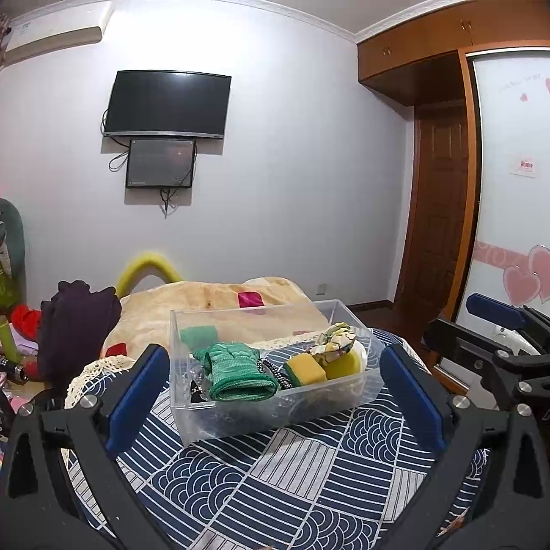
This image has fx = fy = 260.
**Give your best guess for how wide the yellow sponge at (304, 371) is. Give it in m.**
It's about 0.032 meters across.

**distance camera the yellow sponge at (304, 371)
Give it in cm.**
I'd estimate 24.9 centimeters.

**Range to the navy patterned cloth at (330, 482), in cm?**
19.9 centimeters, roughly.

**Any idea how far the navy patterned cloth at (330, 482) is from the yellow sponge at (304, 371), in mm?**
About 128 millimeters.

